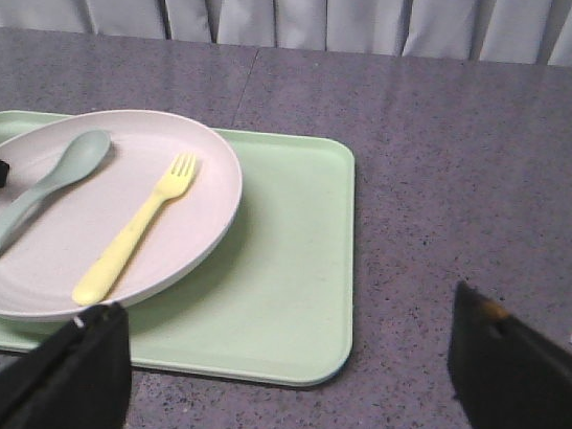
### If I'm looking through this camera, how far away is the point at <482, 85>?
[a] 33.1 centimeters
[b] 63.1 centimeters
b

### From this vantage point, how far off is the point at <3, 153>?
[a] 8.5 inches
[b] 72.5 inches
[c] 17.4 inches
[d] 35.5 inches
c

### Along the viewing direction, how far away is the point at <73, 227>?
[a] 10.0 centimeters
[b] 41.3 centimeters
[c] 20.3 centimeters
b

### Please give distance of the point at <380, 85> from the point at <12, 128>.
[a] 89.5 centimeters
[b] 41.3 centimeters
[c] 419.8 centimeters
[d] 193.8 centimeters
b

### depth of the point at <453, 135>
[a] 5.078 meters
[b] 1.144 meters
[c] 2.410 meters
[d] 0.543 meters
d

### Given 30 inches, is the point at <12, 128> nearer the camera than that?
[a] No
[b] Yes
b

